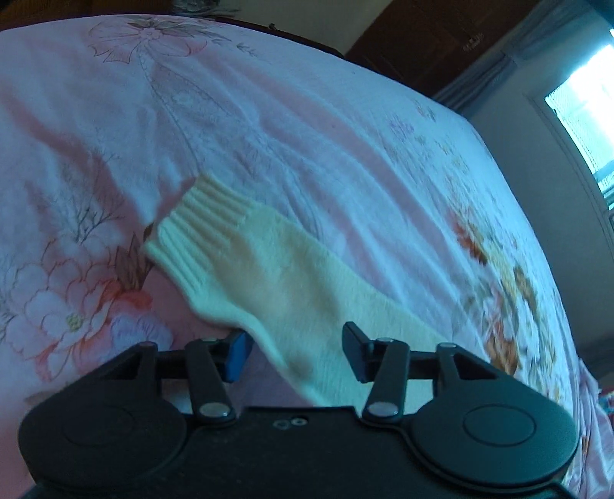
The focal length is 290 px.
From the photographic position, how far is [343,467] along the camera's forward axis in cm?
4.4

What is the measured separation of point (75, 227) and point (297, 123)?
205 millimetres

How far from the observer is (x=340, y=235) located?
0.210 metres

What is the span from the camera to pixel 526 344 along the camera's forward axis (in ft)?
1.105

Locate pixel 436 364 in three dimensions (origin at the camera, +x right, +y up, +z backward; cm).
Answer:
(4.7, -3.6, -8.6)

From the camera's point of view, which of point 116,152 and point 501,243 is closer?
point 116,152

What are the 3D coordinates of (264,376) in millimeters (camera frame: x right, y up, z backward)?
(-18, -61, -140)

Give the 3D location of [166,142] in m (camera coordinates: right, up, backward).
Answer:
(-0.088, 0.077, -0.163)

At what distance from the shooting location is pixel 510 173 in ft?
4.350

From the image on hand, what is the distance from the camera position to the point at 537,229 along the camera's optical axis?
127.0cm

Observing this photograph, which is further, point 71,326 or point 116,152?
point 116,152

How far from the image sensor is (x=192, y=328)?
0.132 metres

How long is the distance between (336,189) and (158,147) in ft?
0.465

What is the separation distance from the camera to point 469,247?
0.331 meters

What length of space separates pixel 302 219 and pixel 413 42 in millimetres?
2165

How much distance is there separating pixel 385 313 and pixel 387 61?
7.189 ft

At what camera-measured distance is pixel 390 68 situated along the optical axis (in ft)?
5.468

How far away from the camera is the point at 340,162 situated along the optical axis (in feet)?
0.822

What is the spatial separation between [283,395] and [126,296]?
0.094 meters

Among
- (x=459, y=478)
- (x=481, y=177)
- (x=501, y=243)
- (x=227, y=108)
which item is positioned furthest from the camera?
(x=481, y=177)

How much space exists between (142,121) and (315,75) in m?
0.245

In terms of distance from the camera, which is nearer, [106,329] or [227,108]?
[106,329]

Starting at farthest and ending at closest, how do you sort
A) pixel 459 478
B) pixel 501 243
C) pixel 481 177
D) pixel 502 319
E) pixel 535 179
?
pixel 535 179
pixel 481 177
pixel 501 243
pixel 502 319
pixel 459 478
